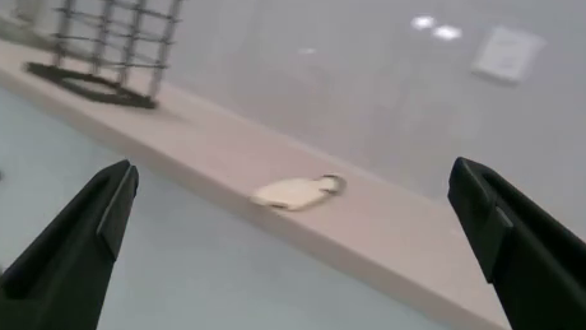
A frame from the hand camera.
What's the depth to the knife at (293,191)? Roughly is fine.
Approx. 15 inches

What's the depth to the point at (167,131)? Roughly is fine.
Approx. 19 inches

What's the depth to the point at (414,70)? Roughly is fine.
Approx. 35 inches

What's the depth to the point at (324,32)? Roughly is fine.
Approx. 37 inches

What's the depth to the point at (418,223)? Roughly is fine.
Approx. 20 inches

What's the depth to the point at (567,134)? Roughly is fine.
Approx. 31 inches

